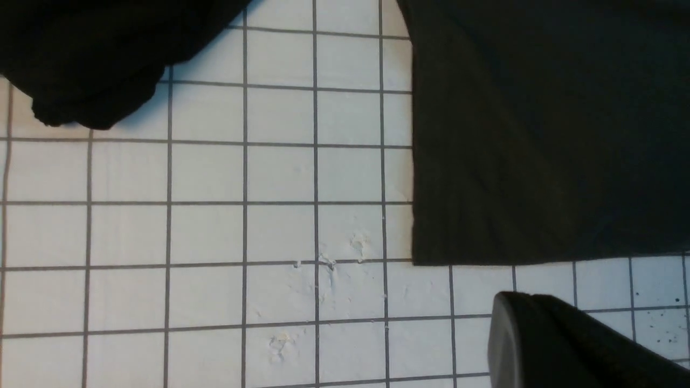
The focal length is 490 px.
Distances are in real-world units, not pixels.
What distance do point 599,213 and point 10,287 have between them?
0.40 metres

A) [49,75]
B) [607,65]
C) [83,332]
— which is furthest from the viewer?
[607,65]

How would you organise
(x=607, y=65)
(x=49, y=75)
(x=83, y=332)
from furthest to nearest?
(x=607, y=65)
(x=83, y=332)
(x=49, y=75)

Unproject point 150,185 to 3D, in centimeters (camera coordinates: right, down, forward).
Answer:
(-12.6, -1.0, 31.4)

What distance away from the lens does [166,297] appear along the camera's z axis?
310 mm

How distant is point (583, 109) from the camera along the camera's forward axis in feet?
1.20

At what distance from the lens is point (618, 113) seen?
14.63 inches

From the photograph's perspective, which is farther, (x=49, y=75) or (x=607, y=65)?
(x=607, y=65)

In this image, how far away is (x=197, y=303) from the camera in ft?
1.02

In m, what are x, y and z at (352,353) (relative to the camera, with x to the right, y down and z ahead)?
(0.004, 0.103, 0.326)

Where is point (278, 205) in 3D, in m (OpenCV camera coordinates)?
(-0.046, 0.004, 0.327)

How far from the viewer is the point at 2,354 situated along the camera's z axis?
291 millimetres

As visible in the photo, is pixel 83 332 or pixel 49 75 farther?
pixel 83 332

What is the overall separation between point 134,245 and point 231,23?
0.16m

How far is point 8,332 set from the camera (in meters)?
0.29

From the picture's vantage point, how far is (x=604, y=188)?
361 mm

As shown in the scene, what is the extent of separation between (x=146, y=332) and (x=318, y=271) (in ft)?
0.37

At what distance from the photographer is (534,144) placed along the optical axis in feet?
1.17

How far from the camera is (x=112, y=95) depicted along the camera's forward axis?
28.1cm

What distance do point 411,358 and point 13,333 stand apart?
249 mm

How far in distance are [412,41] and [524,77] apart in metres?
0.09

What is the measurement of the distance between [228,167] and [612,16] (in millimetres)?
306
